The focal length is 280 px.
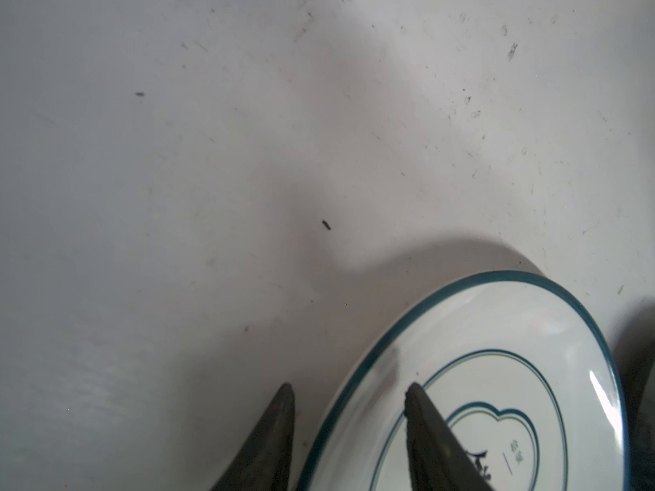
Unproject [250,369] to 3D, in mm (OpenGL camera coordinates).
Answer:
(-25, -38, -95)

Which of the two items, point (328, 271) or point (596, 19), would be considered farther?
point (596, 19)

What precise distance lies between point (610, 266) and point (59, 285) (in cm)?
26.1

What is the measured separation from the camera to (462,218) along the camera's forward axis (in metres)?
0.122

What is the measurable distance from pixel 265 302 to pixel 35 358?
0.058 meters

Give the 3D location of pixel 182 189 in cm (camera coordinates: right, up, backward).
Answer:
(-4.4, 1.6, -8.8)

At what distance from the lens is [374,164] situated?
109 mm

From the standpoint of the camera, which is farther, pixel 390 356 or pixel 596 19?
pixel 596 19

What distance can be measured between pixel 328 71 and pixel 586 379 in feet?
0.619

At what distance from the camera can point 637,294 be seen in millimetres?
169

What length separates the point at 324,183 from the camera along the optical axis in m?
0.102

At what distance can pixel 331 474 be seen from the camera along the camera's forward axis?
9.7cm

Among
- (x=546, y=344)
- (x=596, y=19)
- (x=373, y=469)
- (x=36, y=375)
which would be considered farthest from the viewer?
(x=596, y=19)

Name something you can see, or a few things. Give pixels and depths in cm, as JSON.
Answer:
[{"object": "emblem plate", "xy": [510, 339], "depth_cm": 11.9}]

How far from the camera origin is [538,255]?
0.139 m

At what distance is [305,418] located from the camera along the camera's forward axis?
0.101 m

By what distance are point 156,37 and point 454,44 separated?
12.0cm

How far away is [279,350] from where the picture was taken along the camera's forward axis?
0.098 metres
